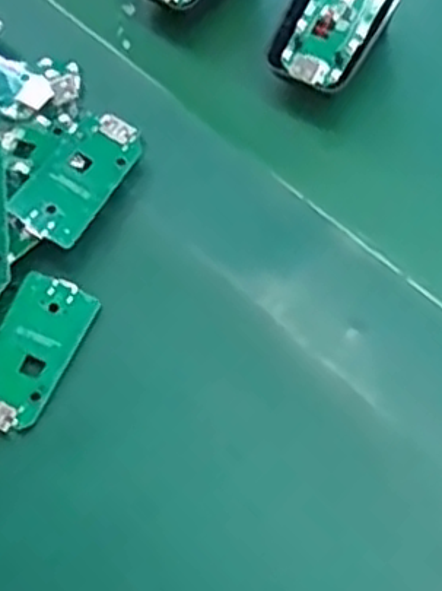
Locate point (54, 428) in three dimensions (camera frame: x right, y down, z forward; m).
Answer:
(-0.064, 0.051, 0.350)

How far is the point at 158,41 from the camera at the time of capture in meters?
0.445

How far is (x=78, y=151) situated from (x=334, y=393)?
15.0 centimetres

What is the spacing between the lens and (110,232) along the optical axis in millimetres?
380

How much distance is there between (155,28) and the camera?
1.473 ft

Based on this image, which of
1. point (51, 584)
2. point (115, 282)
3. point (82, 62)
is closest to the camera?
point (51, 584)

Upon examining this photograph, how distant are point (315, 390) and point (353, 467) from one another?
0.032 m

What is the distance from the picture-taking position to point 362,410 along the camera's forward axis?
34.2 cm

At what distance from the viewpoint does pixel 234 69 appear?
439 mm

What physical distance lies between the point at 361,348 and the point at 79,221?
12.6cm

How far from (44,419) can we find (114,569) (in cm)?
6.3

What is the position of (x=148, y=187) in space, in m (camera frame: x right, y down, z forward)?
(-0.031, -0.046, 0.389)

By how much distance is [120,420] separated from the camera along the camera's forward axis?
35.0 centimetres

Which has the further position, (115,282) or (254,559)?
(115,282)

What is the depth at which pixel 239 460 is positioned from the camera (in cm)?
34.4

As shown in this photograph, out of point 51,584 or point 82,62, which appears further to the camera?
point 82,62

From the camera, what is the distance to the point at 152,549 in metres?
0.335

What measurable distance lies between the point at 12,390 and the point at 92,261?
62 mm

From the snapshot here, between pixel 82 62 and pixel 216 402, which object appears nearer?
pixel 216 402

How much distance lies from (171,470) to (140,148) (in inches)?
5.56

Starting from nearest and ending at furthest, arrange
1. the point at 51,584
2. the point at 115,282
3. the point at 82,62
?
the point at 51,584 → the point at 115,282 → the point at 82,62

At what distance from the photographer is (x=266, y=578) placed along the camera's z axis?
33.0 centimetres

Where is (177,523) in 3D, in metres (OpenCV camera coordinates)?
(-0.016, 0.085, 0.339)
